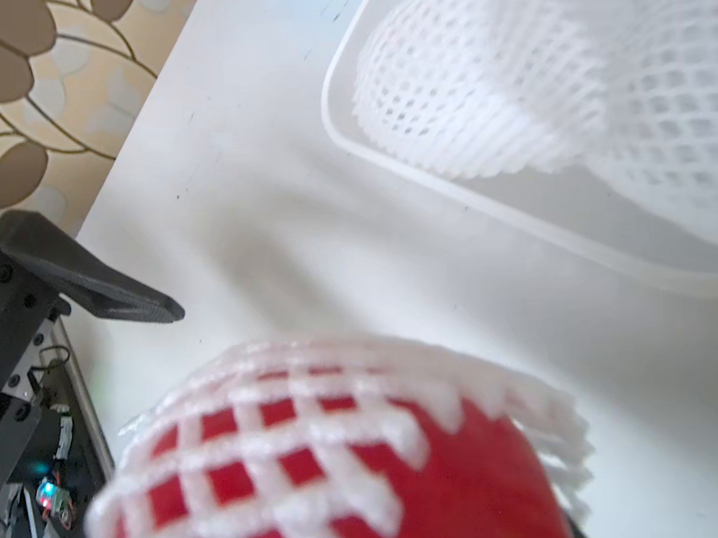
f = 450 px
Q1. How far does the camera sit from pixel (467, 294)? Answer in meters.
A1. About 0.248 meters.

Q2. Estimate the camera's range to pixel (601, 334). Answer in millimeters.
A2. About 211 millimeters.

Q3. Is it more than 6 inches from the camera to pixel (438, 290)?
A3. Yep.

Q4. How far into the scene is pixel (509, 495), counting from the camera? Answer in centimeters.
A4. About 7.1 centimeters.

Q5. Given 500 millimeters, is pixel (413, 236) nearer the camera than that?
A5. Yep.

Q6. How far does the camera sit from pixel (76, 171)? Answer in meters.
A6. About 0.651 meters.

